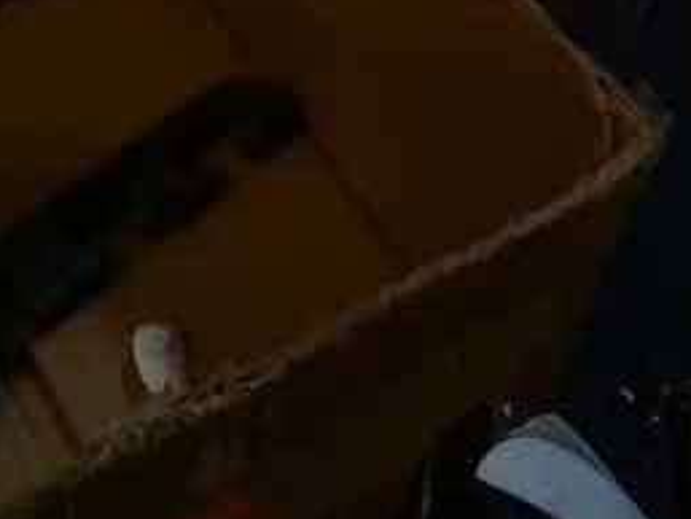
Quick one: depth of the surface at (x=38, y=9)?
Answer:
46.0 centimeters
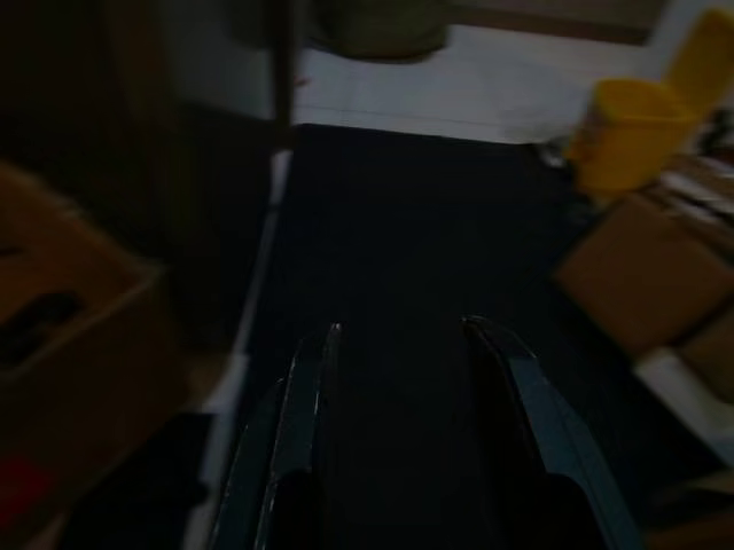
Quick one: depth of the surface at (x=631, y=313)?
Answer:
88.7 centimeters
